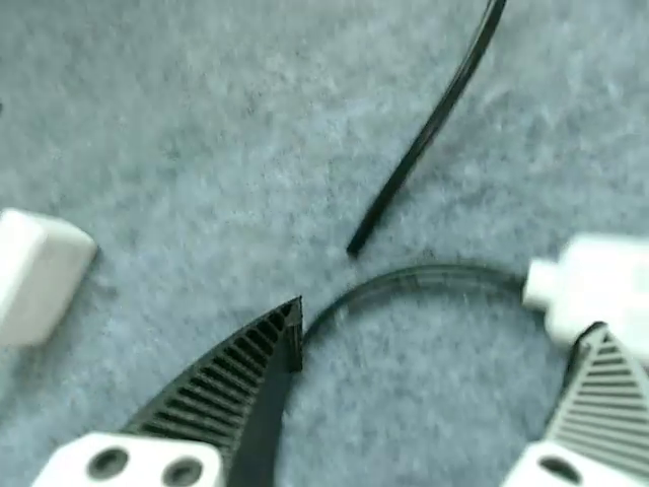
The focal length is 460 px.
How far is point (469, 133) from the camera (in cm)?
14.4
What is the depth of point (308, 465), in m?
0.143
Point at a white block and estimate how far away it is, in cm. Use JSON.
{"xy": [34, 275], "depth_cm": 16.3}
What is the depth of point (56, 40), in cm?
18.7
